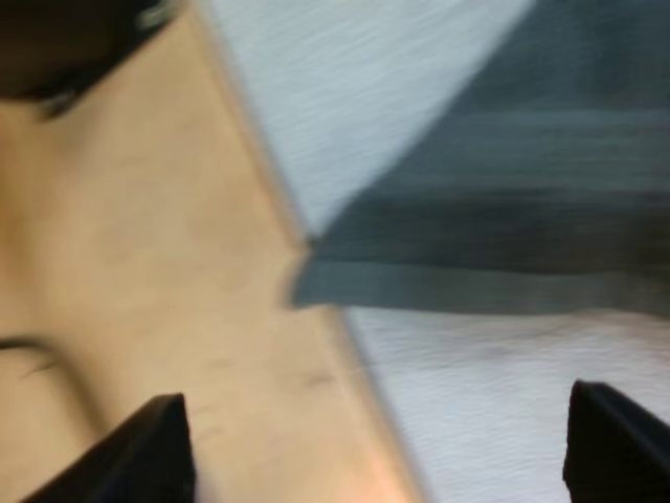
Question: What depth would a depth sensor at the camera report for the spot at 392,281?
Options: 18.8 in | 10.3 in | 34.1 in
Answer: 10.3 in

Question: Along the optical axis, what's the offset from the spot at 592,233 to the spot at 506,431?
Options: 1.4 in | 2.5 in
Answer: 1.4 in

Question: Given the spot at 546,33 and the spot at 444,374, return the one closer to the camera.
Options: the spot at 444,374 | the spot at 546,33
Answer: the spot at 546,33

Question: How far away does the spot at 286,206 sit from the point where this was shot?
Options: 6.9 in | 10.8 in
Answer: 10.8 in

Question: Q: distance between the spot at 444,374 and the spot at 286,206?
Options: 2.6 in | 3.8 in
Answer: 3.8 in

